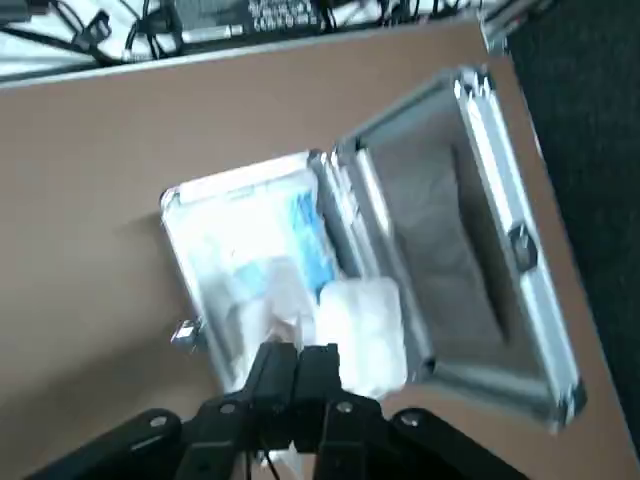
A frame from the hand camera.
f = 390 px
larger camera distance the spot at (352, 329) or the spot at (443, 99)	The spot at (352, 329)
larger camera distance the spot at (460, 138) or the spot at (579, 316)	The spot at (579, 316)
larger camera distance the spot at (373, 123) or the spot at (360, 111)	The spot at (360, 111)
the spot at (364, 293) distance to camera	0.367 meters
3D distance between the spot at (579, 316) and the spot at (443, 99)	0.614 meters
